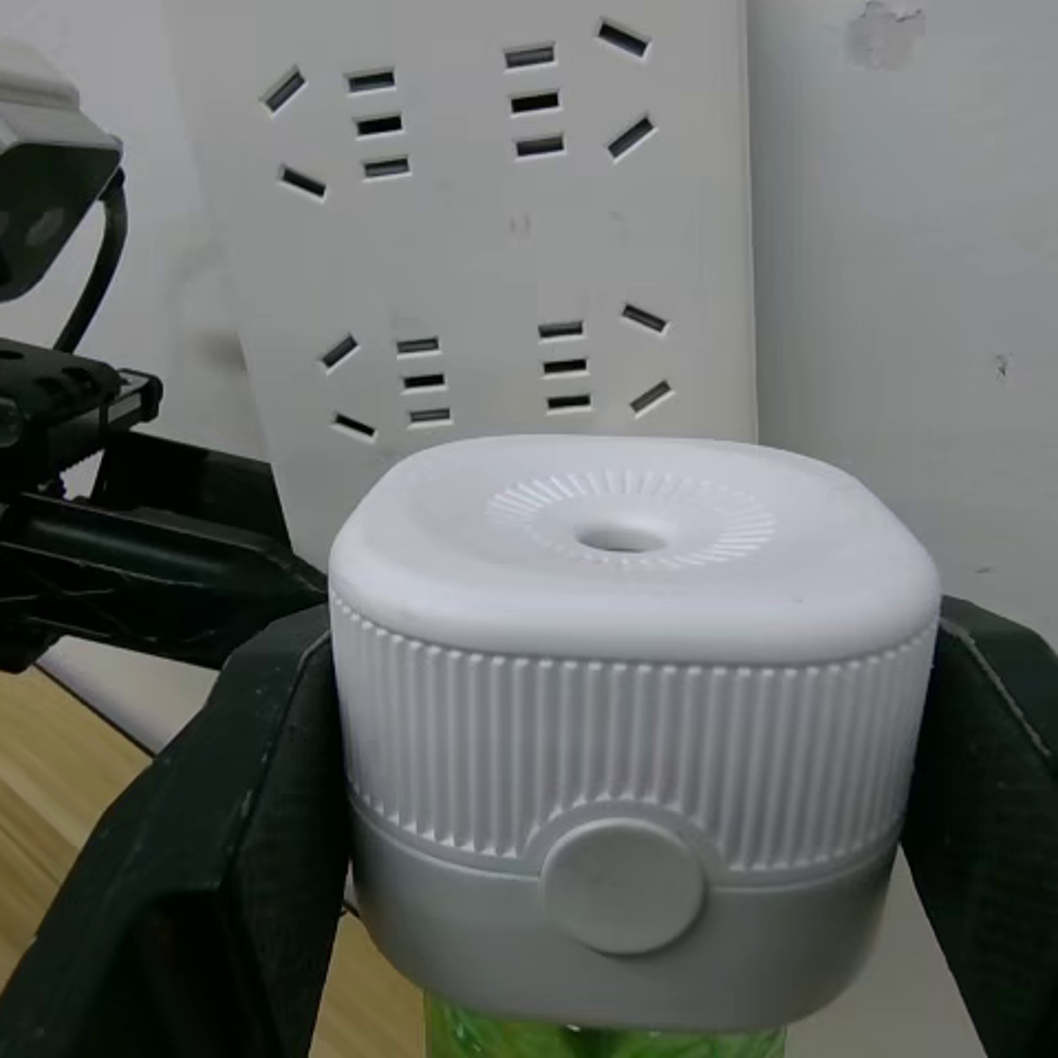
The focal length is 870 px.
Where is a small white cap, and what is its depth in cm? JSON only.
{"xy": [633, 660], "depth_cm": 6.5}
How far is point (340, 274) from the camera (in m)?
0.134
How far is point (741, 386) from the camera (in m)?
0.136
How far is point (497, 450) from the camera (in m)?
0.107
